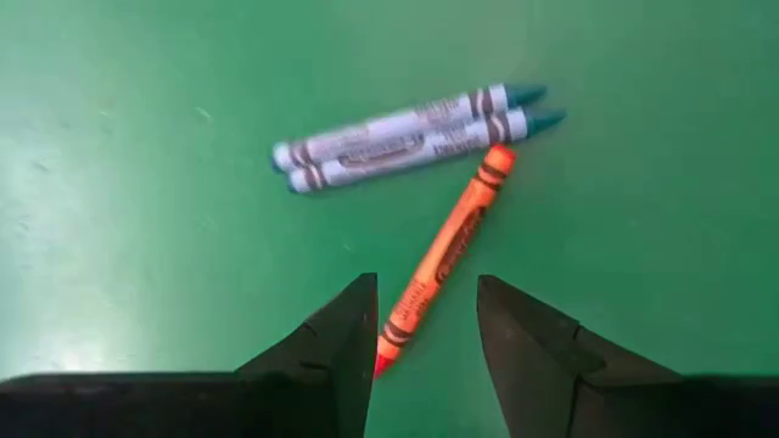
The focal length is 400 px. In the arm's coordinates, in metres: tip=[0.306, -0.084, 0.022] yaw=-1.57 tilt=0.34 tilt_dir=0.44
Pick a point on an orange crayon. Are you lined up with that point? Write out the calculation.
Orange crayon: at (443, 258)
Spot straight below the gripper: (433, 279)
Gap right in the image ≈ 0.003 m
Gap up in the image ≈ 0.007 m
Image right, in the arm's axes = (cos(yaw), sin(yaw)) = (cos(-1.57), sin(-1.57)) = (0.001, -1.000)
Image up, in the arm's axes = (-sin(yaw), cos(yaw)) = (1.000, 0.001)
Move = gap right * image right + gap up * image up = 0.003 * (0.001, -1.000) + 0.007 * (1.000, 0.001) = (0.007, -0.003) m
New position = tip + move = (0.306, -0.084) + (0.007, -0.003) = (0.313, -0.087) m
Length of the move = sqrt(0.007^2 + (-0.003)^2) = 0.008 m
Lined up (within 0.02 m)? 0.008 < 0.02, so yes
